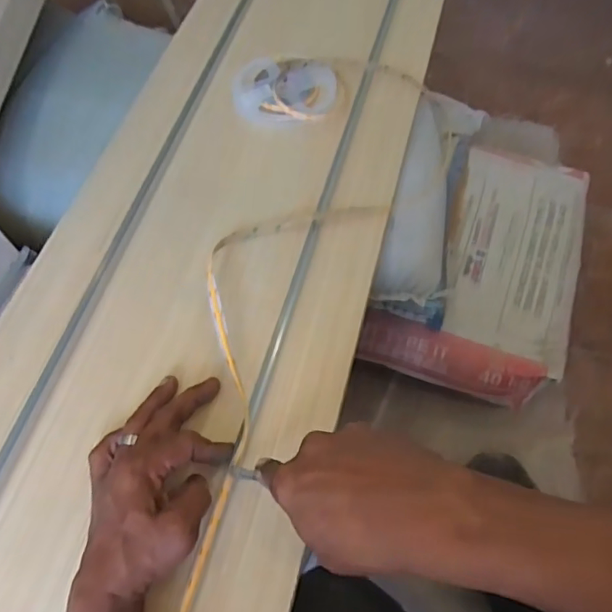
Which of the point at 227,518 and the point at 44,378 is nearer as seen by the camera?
the point at 227,518

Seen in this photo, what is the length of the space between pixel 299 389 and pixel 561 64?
3.353ft

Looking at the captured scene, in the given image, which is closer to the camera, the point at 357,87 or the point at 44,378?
the point at 44,378

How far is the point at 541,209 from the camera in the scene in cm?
74.4

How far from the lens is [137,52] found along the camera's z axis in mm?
772

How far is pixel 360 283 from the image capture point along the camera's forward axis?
512mm

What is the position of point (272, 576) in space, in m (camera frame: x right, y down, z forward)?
(-0.025, 0.200, 0.389)

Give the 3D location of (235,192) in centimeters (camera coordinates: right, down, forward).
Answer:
(-7.6, -12.2, 56.6)

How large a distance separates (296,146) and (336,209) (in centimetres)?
9.2

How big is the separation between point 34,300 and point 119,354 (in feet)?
0.36

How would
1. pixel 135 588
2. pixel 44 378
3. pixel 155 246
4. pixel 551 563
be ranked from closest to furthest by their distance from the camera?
pixel 551 563 < pixel 135 588 < pixel 44 378 < pixel 155 246

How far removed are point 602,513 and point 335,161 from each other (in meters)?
0.44

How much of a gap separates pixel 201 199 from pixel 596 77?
38.01 inches

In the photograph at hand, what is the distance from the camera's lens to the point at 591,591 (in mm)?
219

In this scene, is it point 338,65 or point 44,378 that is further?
point 338,65

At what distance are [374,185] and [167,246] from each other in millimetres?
228

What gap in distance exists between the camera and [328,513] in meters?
0.28

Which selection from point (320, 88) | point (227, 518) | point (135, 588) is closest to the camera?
point (135, 588)

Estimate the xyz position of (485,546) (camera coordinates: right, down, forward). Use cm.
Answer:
(8.1, 10.8, 23.7)

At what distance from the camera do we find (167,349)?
0.49 meters

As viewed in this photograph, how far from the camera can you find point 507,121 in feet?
3.25

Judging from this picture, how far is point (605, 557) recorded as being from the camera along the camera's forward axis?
219mm

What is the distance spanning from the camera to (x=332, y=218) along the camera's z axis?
0.55m
